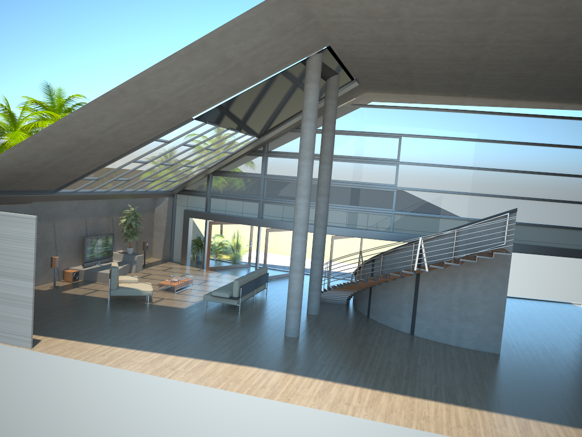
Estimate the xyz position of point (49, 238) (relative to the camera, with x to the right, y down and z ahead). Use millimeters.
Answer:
(-7565, 615, 15803)

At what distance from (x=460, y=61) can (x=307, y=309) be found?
313 inches

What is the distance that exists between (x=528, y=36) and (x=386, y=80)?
18.8 feet

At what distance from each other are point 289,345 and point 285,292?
543cm

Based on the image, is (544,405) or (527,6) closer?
(527,6)

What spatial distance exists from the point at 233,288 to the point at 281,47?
682cm

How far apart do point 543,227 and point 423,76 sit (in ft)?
23.6

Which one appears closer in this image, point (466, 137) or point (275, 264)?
point (466, 137)

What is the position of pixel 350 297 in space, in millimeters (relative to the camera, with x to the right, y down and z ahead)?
(1923, 2524, 16160)

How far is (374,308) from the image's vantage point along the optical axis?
48.1ft

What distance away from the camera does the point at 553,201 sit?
1725 centimetres

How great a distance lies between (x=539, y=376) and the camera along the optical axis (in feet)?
36.6

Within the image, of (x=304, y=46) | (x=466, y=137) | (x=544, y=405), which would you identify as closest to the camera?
(x=544, y=405)

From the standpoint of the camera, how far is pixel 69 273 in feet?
53.6

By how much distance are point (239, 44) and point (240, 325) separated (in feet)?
23.0

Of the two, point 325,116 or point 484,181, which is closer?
point 325,116

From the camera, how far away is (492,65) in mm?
12567

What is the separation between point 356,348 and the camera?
1208 centimetres

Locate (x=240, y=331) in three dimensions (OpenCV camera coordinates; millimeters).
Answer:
(-1265, 2836, 12672)

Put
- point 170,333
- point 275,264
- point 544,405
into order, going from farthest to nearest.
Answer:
1. point 275,264
2. point 170,333
3. point 544,405

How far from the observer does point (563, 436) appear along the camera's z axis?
8.45 meters

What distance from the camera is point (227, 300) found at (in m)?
14.4

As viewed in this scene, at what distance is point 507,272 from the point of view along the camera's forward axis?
12326mm
